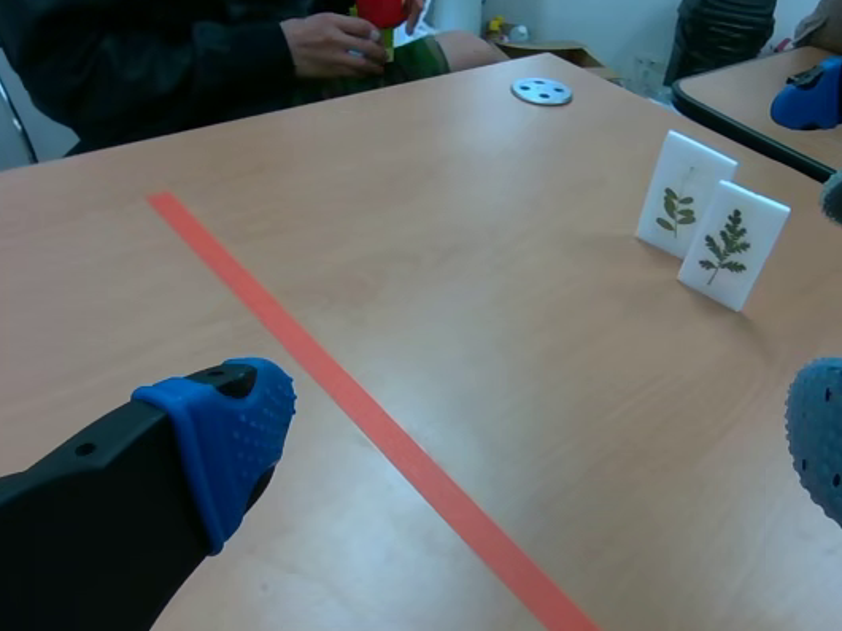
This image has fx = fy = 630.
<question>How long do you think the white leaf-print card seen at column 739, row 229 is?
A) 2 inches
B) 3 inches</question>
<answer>B) 3 inches</answer>
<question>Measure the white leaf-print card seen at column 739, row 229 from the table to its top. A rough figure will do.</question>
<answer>3 inches.</answer>
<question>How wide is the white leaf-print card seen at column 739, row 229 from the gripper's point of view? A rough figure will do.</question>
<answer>2 inches.</answer>
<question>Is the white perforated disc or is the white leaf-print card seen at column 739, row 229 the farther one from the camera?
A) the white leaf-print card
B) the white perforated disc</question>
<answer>B) the white perforated disc</answer>
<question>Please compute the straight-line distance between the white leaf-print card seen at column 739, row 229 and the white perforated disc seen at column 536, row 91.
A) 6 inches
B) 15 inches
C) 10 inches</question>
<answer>B) 15 inches</answer>
